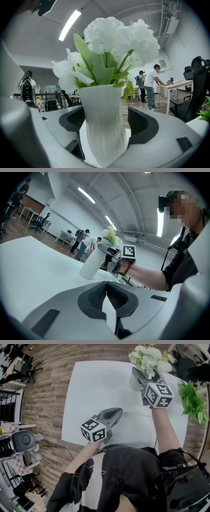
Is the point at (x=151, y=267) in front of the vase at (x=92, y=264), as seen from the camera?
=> No
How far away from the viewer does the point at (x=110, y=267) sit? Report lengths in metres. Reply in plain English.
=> The camera is separated from the point at (x=110, y=267) by 0.22 meters.
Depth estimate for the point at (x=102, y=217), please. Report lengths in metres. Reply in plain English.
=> The point at (x=102, y=217) sits 3.35 meters from the camera.
